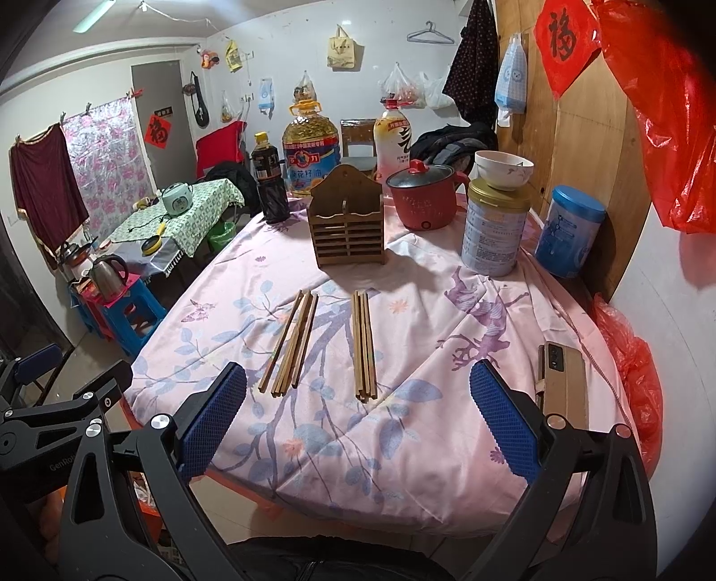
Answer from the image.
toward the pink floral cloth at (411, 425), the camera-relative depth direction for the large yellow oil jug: closer
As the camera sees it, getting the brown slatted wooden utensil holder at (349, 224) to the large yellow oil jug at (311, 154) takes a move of 116 mm to the left, 253 mm up and 189 mm forward.
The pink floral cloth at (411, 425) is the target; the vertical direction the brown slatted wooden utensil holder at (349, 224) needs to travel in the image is down.
